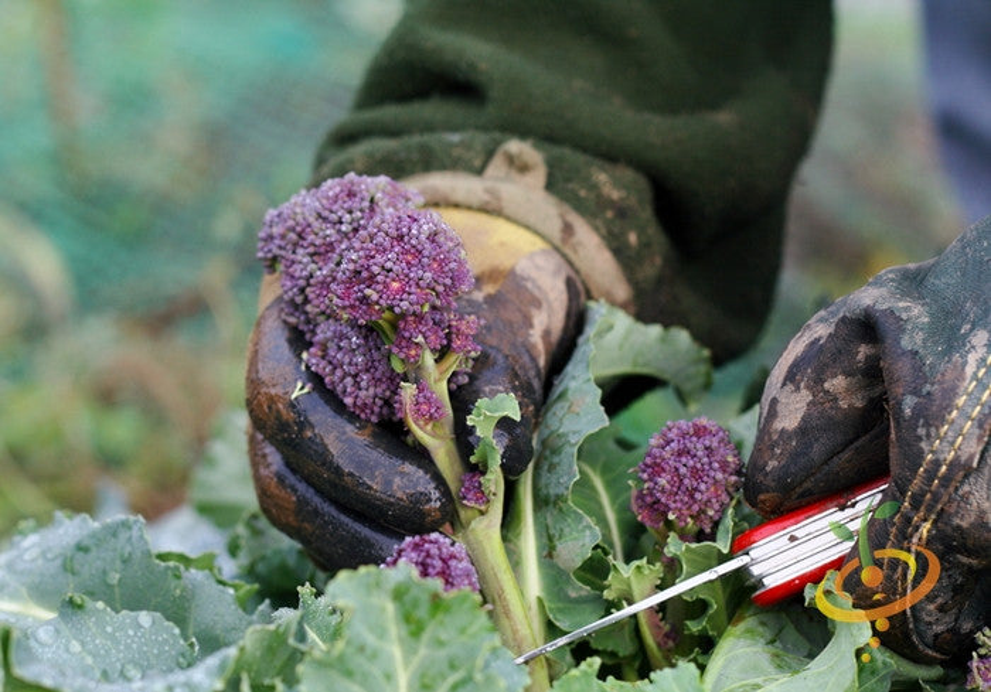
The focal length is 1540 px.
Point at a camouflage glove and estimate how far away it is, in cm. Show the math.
Pixel: (898, 428)
Edge pixels: (885, 275), (915, 657)
Size in pixels = √((915 − 885)² + (657 − 275)²) = 383 px
True size ≈ 10.1 cm
Depth = focal length × true size / size in pixels = 1540 × 10.1 / 383 = 40.6 cm
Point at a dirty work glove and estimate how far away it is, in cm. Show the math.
Pixel: (374, 462)
Edge pixels: (269, 518), (569, 266)
Size in pixels = √((569 − 269)² + (518 − 266)²) = 392 px
True size ≈ 11.4 cm
Depth = focal length × true size / size in pixels = 1540 × 11.4 / 392 = 44.8 cm
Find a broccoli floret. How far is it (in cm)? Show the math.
Pixel: (368, 286)
Edge pixels: (323, 184), (399, 416)
Size in pixels = √((399 − 323)² + (416 − 184)²) = 244 px
True size ≈ 6.8 cm
Depth = focal length × true size / size in pixels = 1540 × 6.8 / 244 = 42.9 cm
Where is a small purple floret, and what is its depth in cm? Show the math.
Pixel: (687, 477)
Edge pixels: (657, 528), (717, 425)
Size in pixels = √((717 − 657)² + (528 − 425)²) = 119 px
True size ≈ 3.4 cm
Depth = focal length × true size / size in pixels = 1540 × 3.4 / 119 = 44.0 cm
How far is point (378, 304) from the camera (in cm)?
41.1
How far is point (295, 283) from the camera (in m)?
0.444
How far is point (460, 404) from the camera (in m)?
0.440
